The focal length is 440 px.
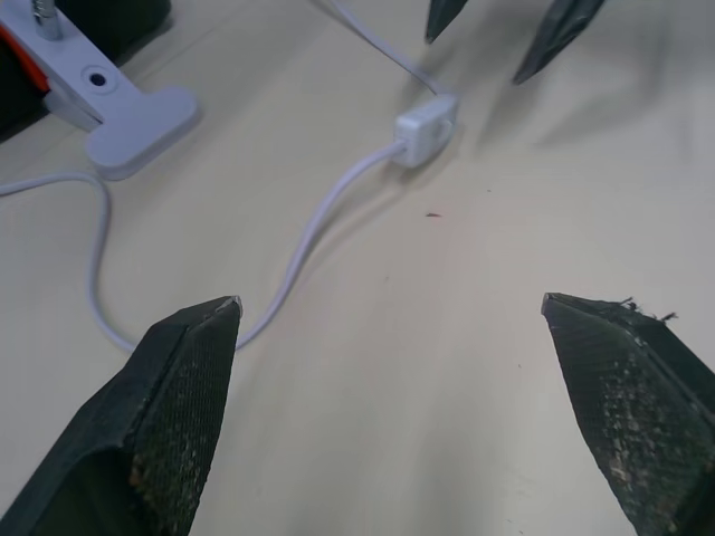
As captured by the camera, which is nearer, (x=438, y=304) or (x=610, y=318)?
(x=610, y=318)

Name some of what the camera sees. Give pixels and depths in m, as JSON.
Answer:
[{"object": "switch", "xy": [427, 127], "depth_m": 0.239}]

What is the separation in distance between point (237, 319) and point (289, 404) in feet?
0.303

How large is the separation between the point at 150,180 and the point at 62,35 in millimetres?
113

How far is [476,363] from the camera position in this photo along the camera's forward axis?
0.606ft

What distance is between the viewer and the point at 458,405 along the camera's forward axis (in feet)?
0.578

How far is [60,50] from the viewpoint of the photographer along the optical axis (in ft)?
0.883

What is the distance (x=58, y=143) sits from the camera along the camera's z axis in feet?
0.940

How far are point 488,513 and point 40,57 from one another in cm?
34.0

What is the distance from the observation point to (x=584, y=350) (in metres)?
0.085

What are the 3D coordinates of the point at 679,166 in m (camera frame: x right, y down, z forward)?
(0.185, -0.059, 0.250)

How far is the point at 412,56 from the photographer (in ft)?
1.026

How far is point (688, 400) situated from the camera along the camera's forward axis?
6.0cm

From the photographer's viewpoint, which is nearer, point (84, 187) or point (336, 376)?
point (336, 376)

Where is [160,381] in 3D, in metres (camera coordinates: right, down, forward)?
(-0.029, 0.017, 0.065)

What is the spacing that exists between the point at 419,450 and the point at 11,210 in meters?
0.262

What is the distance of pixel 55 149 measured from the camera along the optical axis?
283 millimetres

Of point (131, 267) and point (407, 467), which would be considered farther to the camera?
point (131, 267)
